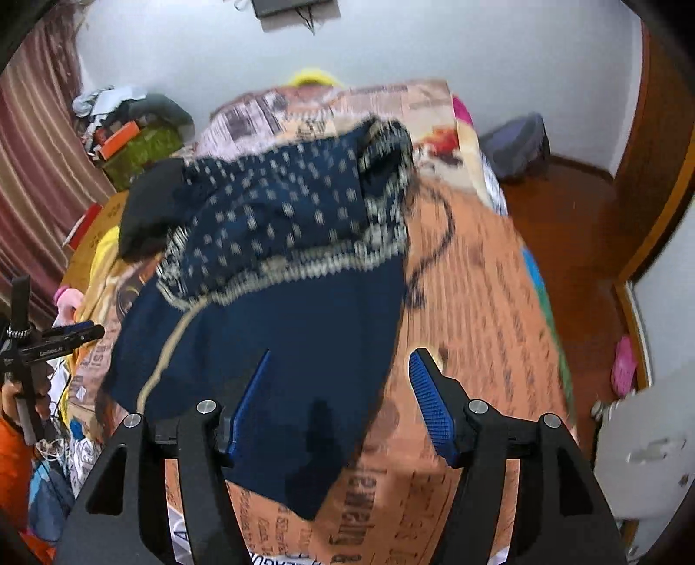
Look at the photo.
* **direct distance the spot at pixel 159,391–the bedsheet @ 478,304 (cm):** 31.1
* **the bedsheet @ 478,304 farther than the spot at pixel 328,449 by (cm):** 7.7
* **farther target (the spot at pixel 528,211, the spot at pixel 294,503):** spot at pixel 528,211
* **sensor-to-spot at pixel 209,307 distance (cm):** 25.3
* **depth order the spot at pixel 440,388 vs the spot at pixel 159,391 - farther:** spot at pixel 159,391
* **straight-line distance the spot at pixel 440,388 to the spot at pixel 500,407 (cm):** 13.1
